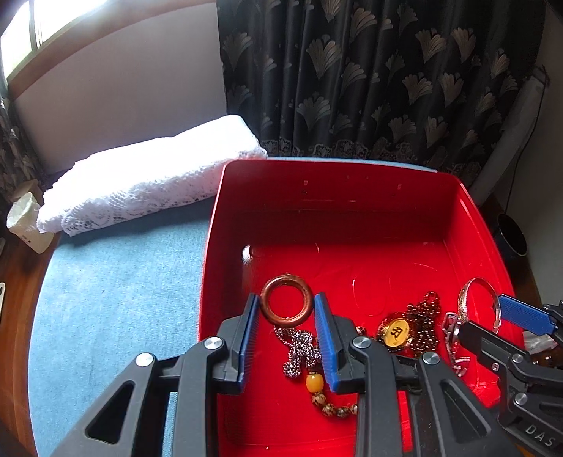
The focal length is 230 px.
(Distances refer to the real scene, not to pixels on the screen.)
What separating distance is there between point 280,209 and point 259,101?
2.041ft

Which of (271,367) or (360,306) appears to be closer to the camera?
(271,367)

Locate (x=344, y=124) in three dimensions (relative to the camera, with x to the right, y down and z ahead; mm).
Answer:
(220, -367, 742)

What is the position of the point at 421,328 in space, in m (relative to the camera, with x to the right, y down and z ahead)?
(0.122, 0.086, 0.163)

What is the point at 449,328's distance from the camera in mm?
155

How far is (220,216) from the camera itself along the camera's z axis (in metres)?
0.17

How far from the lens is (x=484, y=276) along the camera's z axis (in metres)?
0.16

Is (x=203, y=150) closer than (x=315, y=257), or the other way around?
(x=315, y=257)

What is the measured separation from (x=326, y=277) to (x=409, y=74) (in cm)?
84.6

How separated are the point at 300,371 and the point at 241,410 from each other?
2.19 inches

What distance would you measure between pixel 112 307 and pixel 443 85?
101.9 centimetres

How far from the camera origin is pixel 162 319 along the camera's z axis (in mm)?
172

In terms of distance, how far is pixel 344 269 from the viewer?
0.21m

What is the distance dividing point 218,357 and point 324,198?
0.627ft

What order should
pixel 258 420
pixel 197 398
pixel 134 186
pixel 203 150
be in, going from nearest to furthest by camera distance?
1. pixel 197 398
2. pixel 258 420
3. pixel 134 186
4. pixel 203 150

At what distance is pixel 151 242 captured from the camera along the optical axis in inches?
8.58

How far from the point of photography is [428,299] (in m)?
0.18

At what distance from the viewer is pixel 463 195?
19.3cm

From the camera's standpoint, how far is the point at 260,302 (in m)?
0.12

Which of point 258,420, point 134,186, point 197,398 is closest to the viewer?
point 197,398

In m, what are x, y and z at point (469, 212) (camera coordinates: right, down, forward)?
(0.197, -0.020, 0.186)

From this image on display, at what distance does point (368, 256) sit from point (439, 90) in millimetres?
808

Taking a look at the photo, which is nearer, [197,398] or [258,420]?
[197,398]
